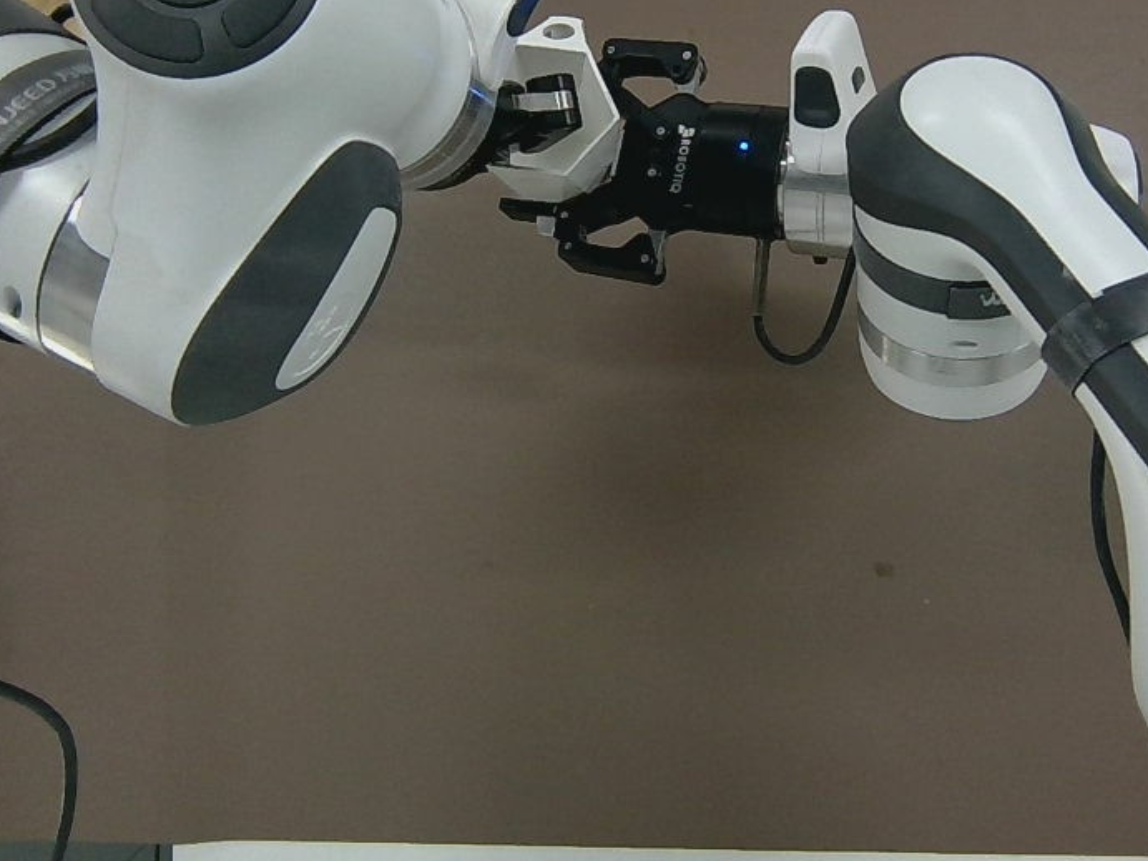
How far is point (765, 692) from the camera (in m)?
0.828
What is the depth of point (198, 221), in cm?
32.6
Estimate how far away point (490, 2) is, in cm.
44.3
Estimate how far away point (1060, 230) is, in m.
0.428
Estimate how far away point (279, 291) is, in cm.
34.4
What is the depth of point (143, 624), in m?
0.817
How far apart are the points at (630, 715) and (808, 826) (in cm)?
15.1
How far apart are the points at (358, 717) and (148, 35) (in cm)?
64.9
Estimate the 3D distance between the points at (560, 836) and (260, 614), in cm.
27.3
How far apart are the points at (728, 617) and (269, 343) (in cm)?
55.9
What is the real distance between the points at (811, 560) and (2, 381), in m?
0.617
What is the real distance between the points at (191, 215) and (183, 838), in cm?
66.7
